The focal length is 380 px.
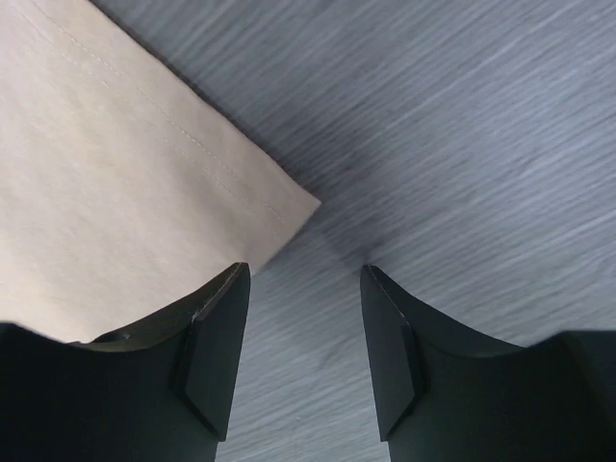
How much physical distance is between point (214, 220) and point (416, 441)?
109mm

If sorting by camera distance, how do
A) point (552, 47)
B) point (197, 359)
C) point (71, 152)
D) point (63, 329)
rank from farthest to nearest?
point (63, 329) → point (71, 152) → point (552, 47) → point (197, 359)

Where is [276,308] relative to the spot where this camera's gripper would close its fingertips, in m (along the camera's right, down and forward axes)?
(-0.011, 0.016, 0.015)

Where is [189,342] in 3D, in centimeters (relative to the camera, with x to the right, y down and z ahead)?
(-2.6, 2.4, 8.0)

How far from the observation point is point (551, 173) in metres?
0.13

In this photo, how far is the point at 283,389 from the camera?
0.18m

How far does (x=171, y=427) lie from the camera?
7.3 centimetres

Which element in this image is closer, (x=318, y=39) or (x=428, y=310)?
(x=428, y=310)

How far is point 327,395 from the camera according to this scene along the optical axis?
0.18 m

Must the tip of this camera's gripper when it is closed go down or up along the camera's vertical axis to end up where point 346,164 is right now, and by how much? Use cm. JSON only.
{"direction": "up", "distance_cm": 4.2}

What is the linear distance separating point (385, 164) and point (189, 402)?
3.89 inches

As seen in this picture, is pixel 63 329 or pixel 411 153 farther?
pixel 63 329

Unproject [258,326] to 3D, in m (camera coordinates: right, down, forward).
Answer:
(-0.023, 0.043, 0.169)

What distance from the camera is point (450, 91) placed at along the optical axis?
0.411 feet

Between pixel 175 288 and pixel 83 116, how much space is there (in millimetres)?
80

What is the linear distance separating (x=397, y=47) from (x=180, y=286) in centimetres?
13.0

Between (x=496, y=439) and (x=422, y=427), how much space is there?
26mm

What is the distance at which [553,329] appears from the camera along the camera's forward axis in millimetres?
147

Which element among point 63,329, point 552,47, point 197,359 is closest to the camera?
point 197,359

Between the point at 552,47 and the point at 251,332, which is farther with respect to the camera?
the point at 251,332

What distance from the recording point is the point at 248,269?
0.491 ft

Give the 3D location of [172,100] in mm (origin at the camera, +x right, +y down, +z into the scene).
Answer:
(-51, -49, 141)

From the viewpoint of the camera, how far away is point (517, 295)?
0.14 meters

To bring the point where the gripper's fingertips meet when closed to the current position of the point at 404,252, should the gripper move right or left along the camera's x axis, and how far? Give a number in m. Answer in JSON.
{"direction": "right", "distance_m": 0.040}

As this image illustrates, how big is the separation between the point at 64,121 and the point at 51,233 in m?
0.05

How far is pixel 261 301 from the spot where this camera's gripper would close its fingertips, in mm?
27

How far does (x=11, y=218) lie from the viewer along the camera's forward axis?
0.559 ft
